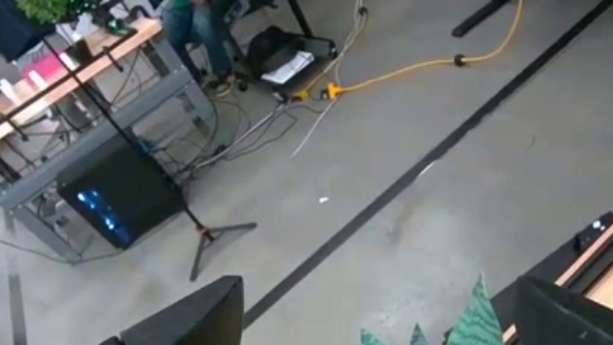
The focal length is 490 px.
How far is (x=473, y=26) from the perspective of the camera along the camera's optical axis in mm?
3218

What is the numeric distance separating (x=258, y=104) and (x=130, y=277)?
1.631 m

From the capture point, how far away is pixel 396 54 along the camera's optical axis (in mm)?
3358

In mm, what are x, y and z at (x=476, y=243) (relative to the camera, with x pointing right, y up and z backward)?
(660, -274, -1836)

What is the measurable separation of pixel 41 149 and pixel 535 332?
318.1cm

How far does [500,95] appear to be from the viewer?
2.507m

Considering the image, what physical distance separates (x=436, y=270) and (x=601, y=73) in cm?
135.0

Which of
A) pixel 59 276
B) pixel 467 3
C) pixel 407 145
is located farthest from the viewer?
pixel 467 3

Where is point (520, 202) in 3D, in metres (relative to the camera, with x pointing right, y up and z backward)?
(0.861, -0.121, -1.905)

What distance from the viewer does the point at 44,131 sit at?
9.486 ft

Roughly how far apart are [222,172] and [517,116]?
177.0 centimetres

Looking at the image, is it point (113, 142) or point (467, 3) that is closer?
point (113, 142)

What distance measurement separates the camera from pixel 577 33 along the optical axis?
2.638 m

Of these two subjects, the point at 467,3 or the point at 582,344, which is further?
the point at 467,3

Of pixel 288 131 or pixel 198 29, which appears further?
pixel 198 29

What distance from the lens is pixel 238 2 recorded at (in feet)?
12.982

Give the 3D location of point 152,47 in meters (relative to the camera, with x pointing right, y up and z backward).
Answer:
(-0.954, 0.775, -3.172)

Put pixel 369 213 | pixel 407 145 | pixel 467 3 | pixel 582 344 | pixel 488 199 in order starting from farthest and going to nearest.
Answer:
pixel 467 3 > pixel 407 145 > pixel 369 213 > pixel 488 199 > pixel 582 344

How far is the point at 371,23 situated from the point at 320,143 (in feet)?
5.016

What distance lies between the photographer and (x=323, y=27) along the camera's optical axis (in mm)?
4281

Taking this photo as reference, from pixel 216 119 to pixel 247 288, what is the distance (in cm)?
182.5

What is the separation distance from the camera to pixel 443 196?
211.5 centimetres

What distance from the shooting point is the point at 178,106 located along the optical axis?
143.70 inches
